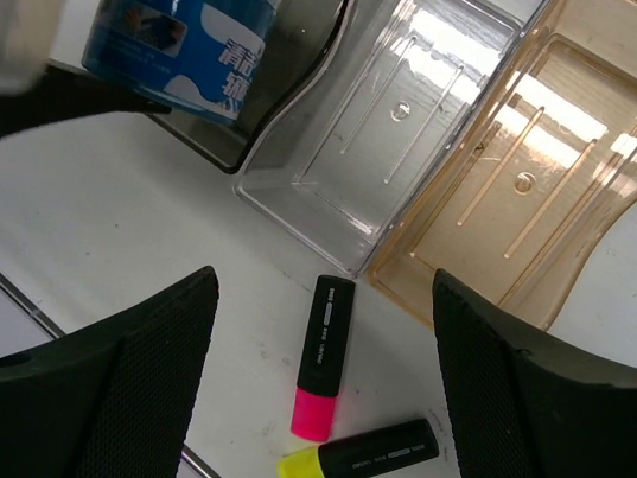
Along the camera's viewing axis, the pink-cap marker seen at 320,374 is 29 cm out.
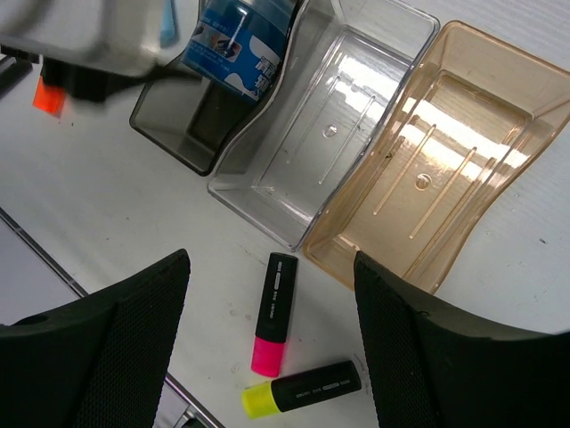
Along the camera's viewing axis, the pink-cap marker is 29 cm out.
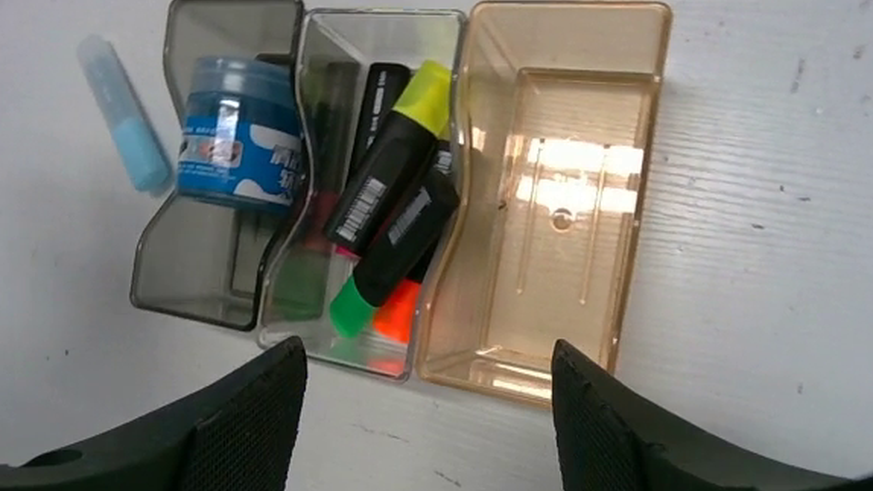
Along the camera's viewing axis, the yellow cap seen at 423,101 is 30 cm out.
